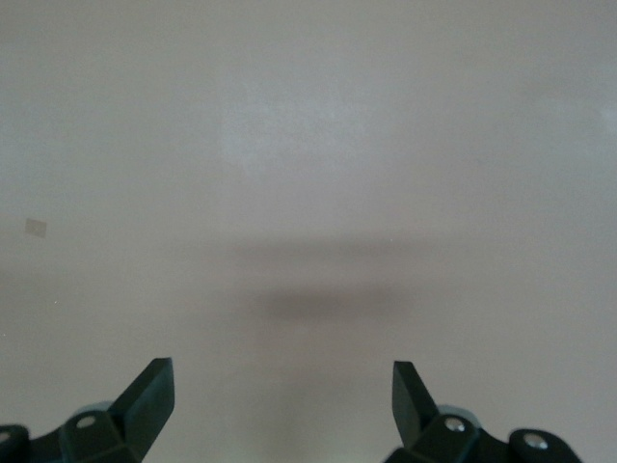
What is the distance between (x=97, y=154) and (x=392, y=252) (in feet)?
1.49

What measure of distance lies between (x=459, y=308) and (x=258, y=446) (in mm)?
388

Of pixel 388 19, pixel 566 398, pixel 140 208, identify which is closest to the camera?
pixel 388 19

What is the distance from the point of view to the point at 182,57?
1.698 ft

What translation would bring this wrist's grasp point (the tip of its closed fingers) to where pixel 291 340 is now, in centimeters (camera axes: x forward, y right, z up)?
(41.1, -1.9, -10.7)

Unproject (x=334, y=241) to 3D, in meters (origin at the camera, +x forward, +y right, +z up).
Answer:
(0.555, 0.034, -0.013)

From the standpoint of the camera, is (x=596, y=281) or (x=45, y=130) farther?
(x=596, y=281)

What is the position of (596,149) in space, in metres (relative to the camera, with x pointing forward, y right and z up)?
(0.539, 0.416, 0.121)

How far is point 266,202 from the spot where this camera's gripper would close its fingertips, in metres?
0.40

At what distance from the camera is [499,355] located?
578 millimetres

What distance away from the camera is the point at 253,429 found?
595 millimetres

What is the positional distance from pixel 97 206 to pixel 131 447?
51.1 cm

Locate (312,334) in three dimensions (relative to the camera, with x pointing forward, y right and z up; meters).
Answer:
(0.574, 0.003, -0.156)

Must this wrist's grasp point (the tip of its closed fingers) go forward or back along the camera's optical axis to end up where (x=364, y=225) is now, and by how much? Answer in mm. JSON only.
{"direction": "forward", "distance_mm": 388}

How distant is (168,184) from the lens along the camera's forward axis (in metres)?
0.54

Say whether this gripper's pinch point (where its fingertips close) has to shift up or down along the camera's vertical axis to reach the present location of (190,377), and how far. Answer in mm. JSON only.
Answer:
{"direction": "down", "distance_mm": 167}

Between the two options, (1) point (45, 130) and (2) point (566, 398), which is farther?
(2) point (566, 398)

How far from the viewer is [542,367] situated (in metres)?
0.58

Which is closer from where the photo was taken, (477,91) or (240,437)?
(477,91)

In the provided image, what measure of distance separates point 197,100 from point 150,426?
48.3 centimetres

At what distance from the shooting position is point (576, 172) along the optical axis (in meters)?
0.54

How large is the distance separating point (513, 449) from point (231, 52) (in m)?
0.55

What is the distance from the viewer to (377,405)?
59.0cm

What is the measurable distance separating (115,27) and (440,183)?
50.7 centimetres

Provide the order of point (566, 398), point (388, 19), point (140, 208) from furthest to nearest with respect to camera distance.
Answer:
point (566, 398), point (140, 208), point (388, 19)

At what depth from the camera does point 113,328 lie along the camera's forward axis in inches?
22.47

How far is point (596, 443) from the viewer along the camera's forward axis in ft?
1.96
